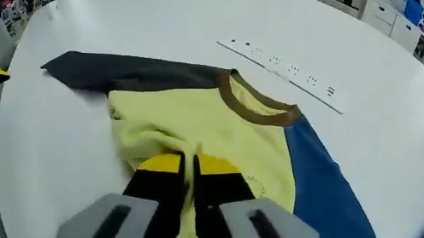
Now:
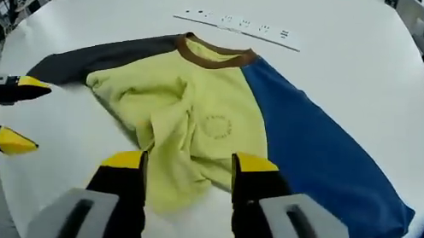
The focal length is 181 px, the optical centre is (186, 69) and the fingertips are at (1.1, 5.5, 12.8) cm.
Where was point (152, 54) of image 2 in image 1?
[190, 86]
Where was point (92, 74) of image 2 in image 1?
[116, 92]
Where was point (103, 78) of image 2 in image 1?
[126, 101]
